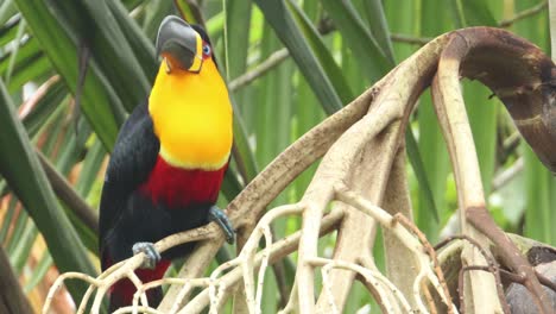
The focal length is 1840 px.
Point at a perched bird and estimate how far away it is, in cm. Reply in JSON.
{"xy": [168, 159], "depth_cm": 204.9}
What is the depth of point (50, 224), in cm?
169.3
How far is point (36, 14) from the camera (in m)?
1.760
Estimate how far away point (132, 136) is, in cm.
204.6
